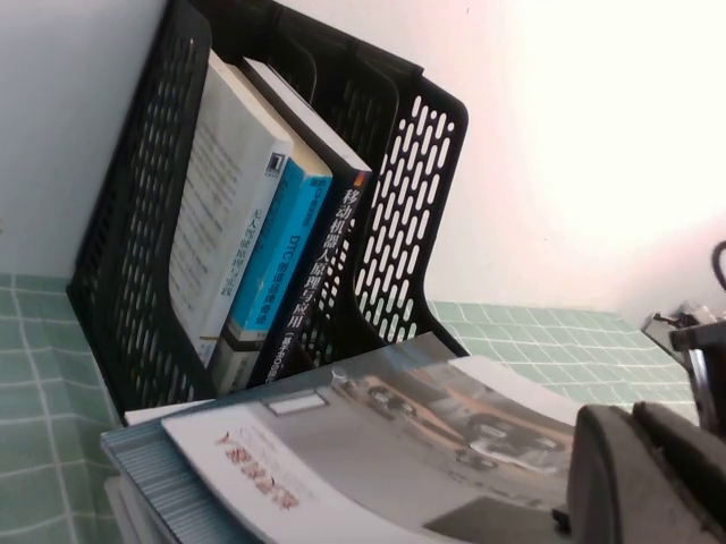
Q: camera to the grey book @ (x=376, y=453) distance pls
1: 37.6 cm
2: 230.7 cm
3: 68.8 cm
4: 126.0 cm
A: 1
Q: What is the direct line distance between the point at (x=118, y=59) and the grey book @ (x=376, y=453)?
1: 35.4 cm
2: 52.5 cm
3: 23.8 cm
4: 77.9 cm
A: 1
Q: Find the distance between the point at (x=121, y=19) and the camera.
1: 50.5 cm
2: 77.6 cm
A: 1
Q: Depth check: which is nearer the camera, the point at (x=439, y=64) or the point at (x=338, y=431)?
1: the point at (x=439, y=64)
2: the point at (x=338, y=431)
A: 2
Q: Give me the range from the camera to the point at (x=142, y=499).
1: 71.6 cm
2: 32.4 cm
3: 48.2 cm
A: 2
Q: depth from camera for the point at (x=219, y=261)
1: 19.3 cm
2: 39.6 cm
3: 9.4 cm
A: 2
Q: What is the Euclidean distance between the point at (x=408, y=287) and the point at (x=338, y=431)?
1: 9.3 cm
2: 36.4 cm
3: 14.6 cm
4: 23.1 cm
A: 4
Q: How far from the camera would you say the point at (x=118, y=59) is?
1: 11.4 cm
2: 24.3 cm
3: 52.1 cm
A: 3
